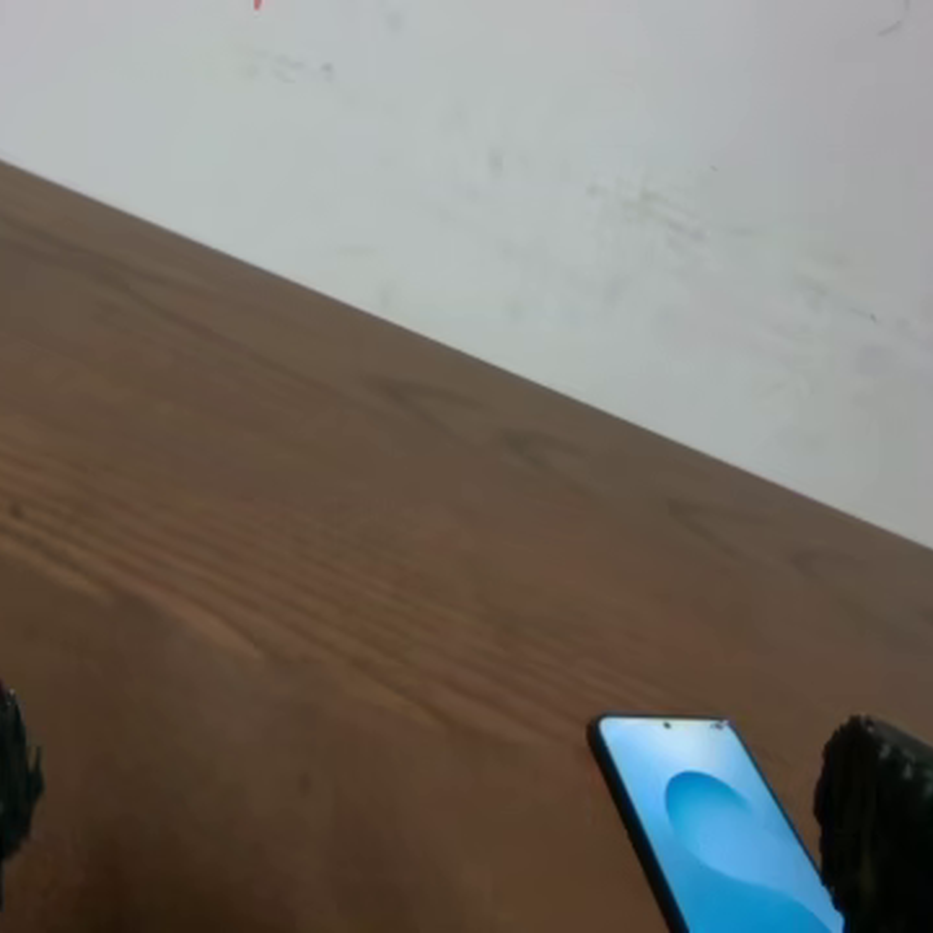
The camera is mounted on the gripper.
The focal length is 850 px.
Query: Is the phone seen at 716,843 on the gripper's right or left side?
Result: Going by the photo, right.
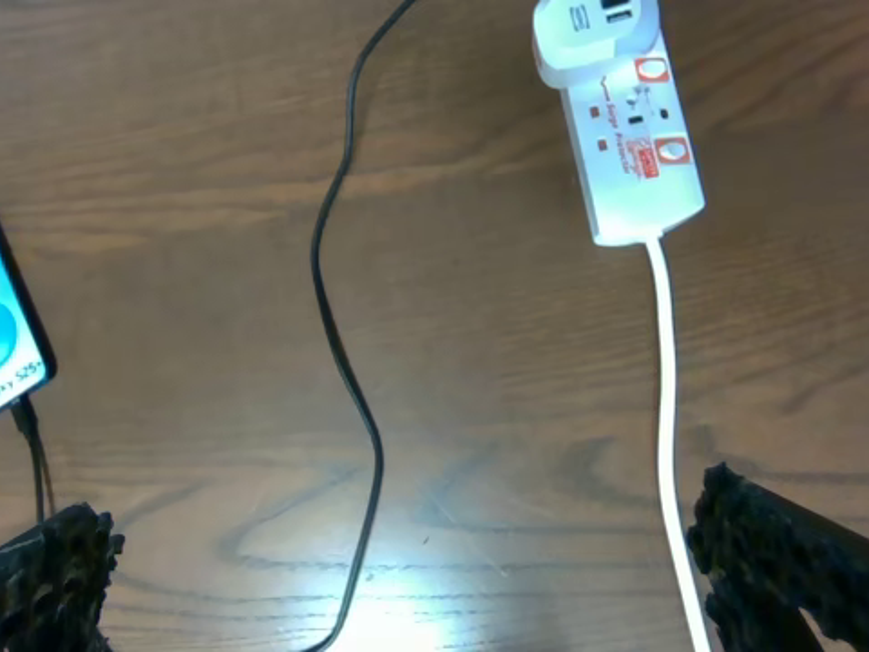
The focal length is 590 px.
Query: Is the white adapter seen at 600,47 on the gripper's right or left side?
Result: Going by the photo, right.
